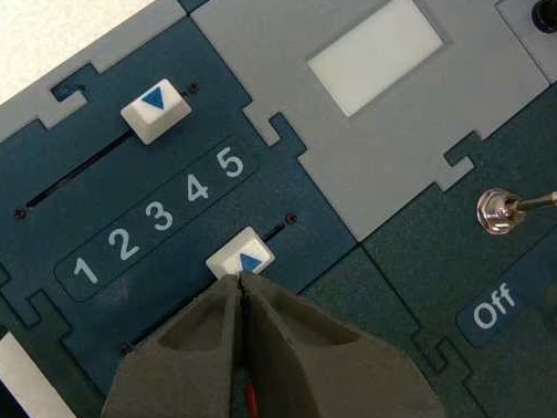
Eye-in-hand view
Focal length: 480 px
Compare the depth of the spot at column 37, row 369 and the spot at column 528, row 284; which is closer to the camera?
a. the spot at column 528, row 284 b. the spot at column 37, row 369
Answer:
b. the spot at column 37, row 369
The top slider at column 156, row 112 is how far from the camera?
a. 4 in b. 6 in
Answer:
b. 6 in
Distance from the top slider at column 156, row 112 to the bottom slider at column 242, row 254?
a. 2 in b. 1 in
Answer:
a. 2 in
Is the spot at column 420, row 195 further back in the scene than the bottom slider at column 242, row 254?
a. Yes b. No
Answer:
a. Yes
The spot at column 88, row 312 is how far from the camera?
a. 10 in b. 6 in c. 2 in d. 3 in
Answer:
b. 6 in
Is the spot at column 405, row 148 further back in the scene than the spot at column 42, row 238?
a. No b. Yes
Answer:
b. Yes
